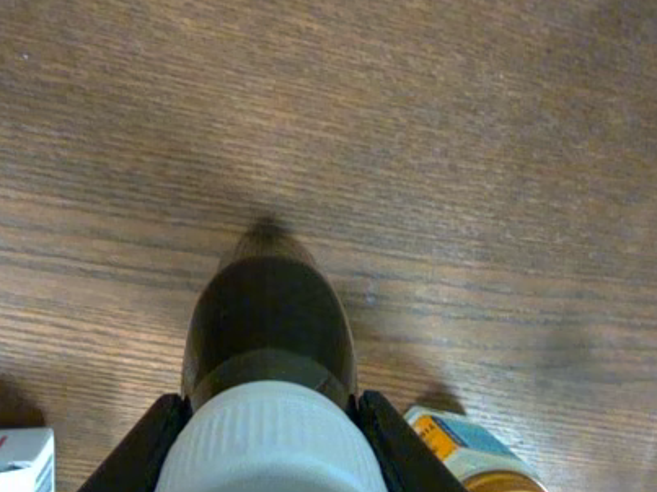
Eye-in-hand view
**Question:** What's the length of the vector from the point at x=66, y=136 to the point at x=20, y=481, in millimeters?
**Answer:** Roughly 95mm.

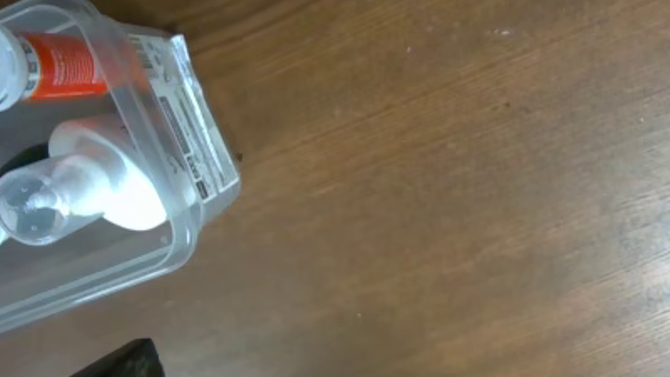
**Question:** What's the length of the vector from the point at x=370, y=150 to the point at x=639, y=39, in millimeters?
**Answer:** Roughly 167mm.

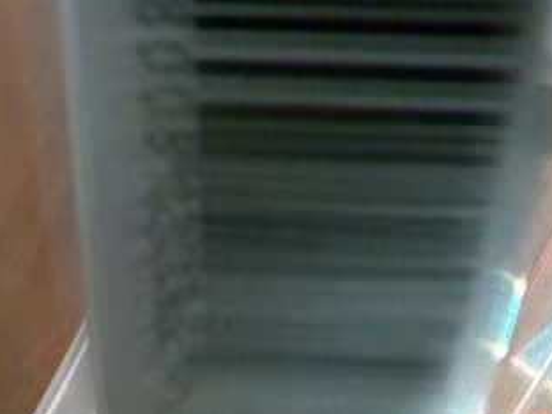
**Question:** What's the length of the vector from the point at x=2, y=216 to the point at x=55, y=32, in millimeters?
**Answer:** Roughly 107mm.

